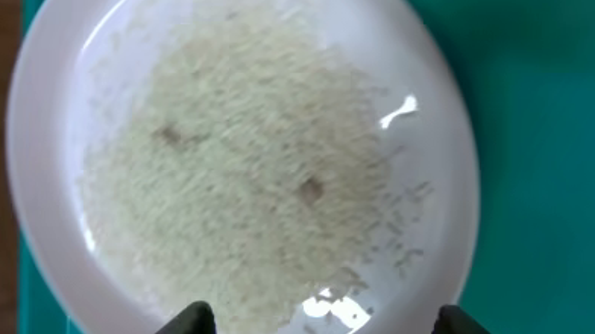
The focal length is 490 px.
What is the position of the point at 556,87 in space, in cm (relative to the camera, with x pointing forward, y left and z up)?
(15.4, -8.4, 2.6)

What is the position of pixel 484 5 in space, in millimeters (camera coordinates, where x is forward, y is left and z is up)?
(157, -62, 53)

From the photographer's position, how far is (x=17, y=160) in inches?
8.35

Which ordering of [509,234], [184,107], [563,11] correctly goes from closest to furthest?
[563,11], [509,234], [184,107]

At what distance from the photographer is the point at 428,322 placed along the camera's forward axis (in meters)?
0.171

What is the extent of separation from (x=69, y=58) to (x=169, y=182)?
0.064 metres

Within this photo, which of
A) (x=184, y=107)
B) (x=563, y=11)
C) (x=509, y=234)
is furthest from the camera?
(x=184, y=107)

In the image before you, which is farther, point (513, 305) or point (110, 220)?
point (110, 220)

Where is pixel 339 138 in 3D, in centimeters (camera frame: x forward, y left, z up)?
(17.4, -1.5, 1.0)

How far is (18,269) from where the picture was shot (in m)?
0.264

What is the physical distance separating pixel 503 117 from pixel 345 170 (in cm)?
5.7

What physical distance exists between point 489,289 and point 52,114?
18.8cm

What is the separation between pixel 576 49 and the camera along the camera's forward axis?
0.491 feet

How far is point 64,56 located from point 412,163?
144 millimetres

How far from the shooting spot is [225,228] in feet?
0.649

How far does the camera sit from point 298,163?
182mm

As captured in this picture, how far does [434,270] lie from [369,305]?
2.9cm

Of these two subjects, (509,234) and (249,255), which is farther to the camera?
(249,255)

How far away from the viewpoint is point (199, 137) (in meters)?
0.194

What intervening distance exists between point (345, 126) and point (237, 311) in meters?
0.090

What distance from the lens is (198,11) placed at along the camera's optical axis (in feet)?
0.602

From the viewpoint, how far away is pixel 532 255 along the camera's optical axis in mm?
168

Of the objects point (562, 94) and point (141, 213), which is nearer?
point (562, 94)
